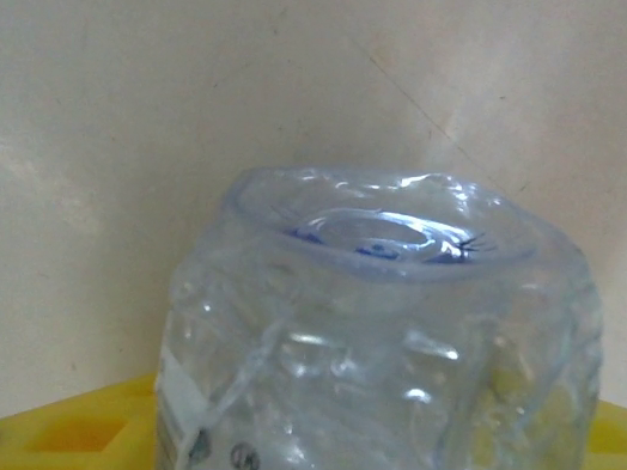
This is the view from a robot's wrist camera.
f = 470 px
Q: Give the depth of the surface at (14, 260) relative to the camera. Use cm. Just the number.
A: 8.1
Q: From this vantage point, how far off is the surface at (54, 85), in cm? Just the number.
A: 7.1
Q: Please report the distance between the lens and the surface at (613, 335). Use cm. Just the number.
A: 9.7
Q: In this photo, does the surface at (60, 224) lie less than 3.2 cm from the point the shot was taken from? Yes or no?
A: No
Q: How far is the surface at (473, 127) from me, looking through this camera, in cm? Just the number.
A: 7.8
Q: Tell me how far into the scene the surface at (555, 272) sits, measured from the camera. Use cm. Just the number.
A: 8.9
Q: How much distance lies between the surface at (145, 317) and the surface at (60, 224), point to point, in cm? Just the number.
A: 2.2
